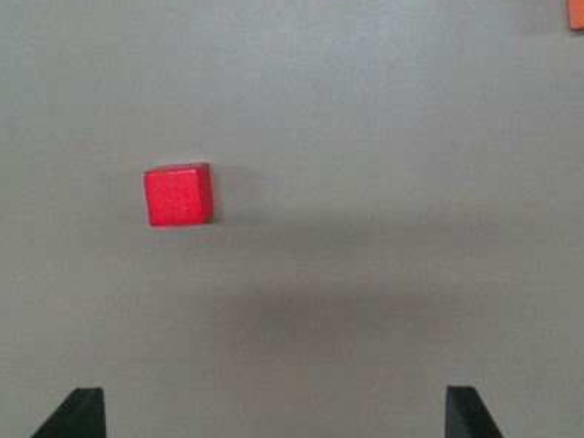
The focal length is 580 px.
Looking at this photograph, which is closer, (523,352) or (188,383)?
(523,352)

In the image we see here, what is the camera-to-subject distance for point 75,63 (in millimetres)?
542

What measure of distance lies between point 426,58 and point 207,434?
43.0cm

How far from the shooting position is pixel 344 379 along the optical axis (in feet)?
1.902

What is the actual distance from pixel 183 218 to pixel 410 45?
256 mm

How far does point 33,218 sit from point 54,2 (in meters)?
0.208

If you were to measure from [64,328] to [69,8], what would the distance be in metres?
0.314

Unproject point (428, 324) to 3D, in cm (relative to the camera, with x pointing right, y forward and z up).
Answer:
(13.2, 56.1, -10.1)

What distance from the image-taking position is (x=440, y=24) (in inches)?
19.92

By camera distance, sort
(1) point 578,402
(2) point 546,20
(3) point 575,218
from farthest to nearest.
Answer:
(1) point 578,402, (3) point 575,218, (2) point 546,20

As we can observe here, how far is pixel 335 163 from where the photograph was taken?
0.539 m

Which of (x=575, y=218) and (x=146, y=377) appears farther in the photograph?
(x=146, y=377)

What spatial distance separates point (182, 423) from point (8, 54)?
1.318 ft

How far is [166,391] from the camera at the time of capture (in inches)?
23.60

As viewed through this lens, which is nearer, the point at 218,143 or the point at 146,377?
the point at 218,143

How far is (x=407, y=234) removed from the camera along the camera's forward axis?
0.546 meters

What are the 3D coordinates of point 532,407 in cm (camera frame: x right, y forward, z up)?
(23.7, 56.8, -18.5)

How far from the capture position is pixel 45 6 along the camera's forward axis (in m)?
0.534

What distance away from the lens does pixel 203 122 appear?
1.782ft

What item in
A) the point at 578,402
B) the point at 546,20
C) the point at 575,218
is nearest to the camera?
the point at 546,20

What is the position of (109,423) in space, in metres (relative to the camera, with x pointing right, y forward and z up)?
(-0.187, 0.612, -0.210)

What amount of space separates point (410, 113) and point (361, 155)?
5.9 cm

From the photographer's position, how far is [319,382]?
1.912 feet
